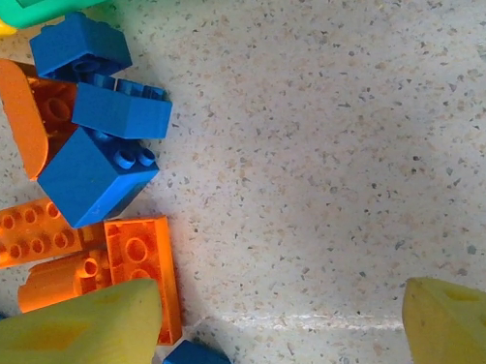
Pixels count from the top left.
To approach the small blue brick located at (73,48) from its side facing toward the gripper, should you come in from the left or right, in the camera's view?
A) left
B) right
B
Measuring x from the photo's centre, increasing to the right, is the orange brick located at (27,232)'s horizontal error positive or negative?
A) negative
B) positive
A
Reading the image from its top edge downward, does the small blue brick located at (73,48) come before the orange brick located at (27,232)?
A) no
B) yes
B
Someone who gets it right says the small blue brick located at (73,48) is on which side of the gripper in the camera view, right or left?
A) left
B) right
A
